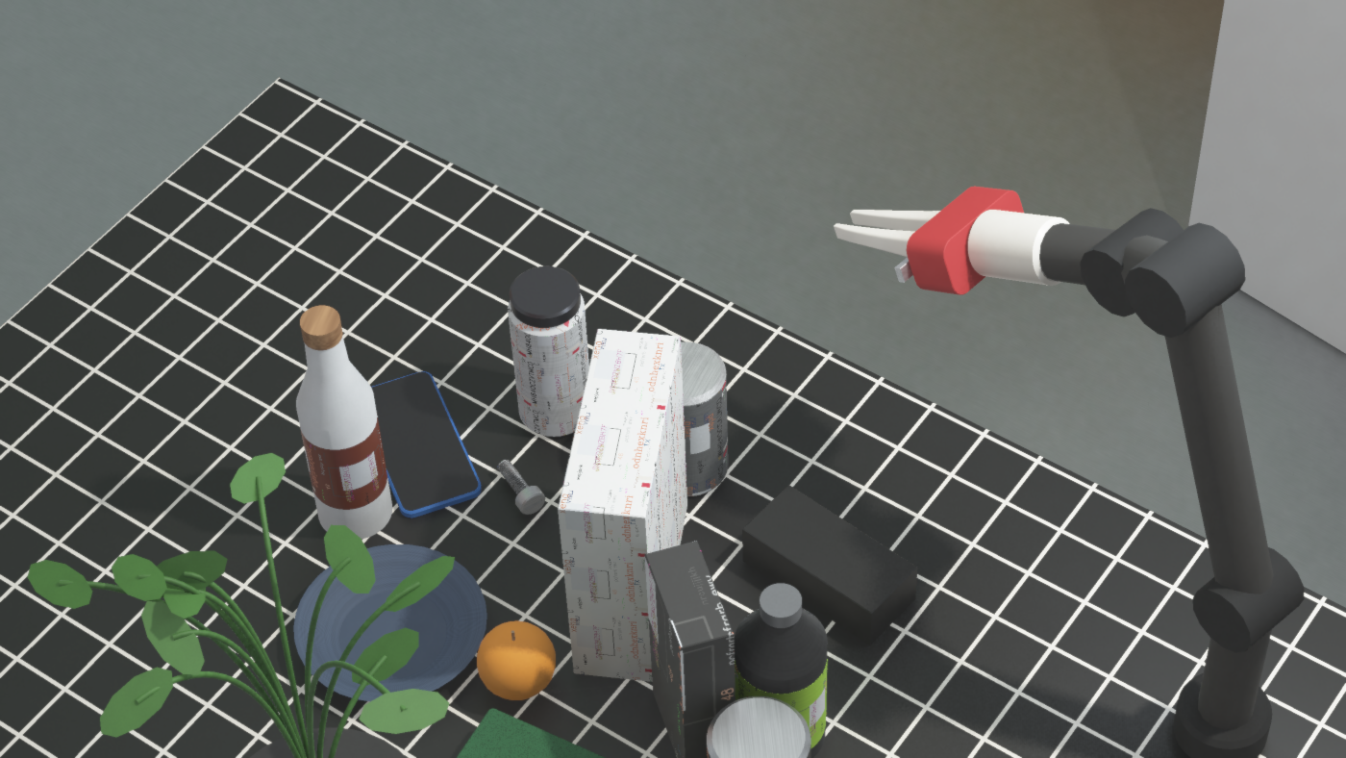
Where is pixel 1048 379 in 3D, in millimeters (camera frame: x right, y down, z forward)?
(457, 1, 3434)

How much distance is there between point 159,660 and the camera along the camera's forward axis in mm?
2187

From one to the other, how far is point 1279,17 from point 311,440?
1.469 m

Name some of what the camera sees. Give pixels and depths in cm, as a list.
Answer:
- bottle [340, 431]: 215.4 cm
- phone [422, 446]: 230.8 cm

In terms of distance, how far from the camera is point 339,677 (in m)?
2.155

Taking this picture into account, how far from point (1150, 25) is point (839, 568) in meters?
1.855

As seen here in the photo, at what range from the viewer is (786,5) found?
3.885 meters

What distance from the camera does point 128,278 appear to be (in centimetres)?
245.0

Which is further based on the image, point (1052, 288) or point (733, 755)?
point (1052, 288)

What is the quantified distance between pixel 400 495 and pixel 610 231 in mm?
1378

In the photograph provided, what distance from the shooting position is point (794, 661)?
2.014m

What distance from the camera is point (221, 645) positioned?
5.826ft

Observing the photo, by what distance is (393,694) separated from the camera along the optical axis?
64.65 inches

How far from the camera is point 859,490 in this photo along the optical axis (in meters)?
2.276

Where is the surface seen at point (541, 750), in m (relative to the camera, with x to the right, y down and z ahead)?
(-0.097, 0.275, 2.089)

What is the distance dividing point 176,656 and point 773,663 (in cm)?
47.9

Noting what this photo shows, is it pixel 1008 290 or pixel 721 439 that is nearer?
pixel 721 439

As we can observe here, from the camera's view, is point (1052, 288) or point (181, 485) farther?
point (1052, 288)
